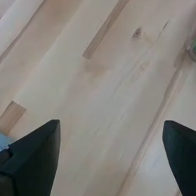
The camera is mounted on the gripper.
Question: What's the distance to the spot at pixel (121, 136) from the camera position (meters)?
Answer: 0.272 m.

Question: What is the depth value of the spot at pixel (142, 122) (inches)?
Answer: 10.9 in.

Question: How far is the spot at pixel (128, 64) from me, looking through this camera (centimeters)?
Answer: 29.9 cm.

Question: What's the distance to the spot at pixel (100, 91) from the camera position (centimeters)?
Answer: 28.8 cm.

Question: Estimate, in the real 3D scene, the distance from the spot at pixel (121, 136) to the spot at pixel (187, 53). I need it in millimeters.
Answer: 142 mm.

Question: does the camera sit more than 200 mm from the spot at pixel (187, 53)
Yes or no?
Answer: Yes.

